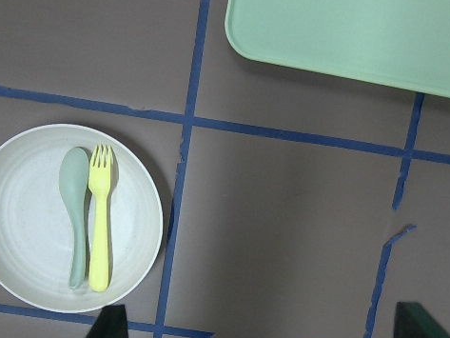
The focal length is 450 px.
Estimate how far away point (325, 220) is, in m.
0.49
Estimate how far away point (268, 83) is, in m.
0.47
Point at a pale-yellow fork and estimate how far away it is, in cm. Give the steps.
Pixel: (99, 219)
Edge pixels: (97, 291), (102, 145)
Size in the image = sqrt((102 - 97)^2 + (291 - 145)^2) = 146 px
Physical size: about 15.7 cm
Depth = focal length * physical size / size in the image = 450 * 15.7 / 146 = 48.4 cm
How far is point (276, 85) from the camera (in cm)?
46.9
